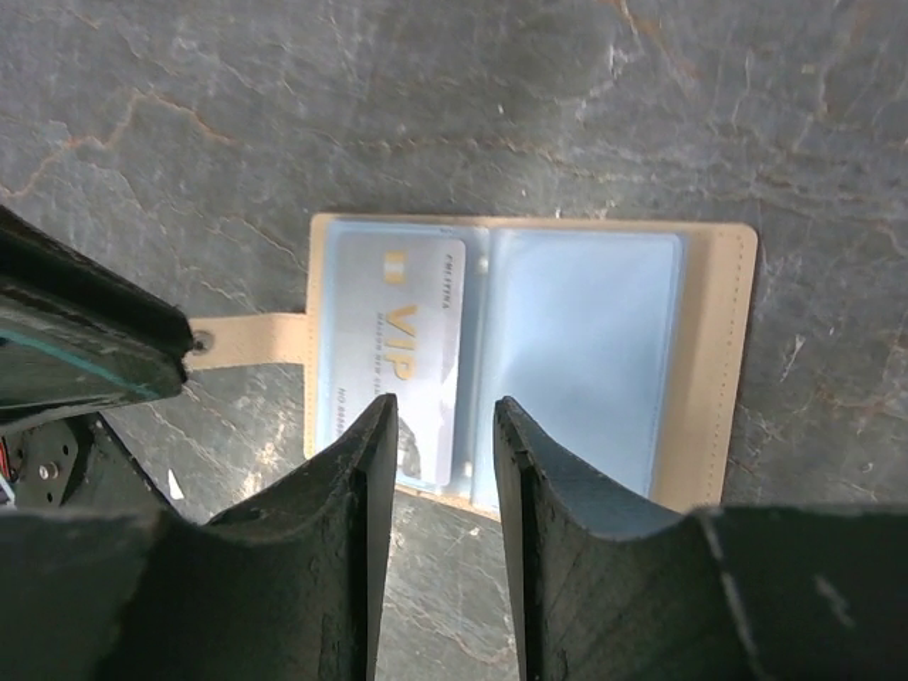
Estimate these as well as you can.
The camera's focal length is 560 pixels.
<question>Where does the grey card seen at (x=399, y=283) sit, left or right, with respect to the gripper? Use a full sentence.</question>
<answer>In this image, the grey card seen at (x=399, y=283) sits on the gripper's left.</answer>
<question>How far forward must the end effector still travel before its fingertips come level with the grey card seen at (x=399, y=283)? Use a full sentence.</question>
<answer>For the fingertips to be even with the grey card seen at (x=399, y=283), the arm must advance 60 mm.</answer>
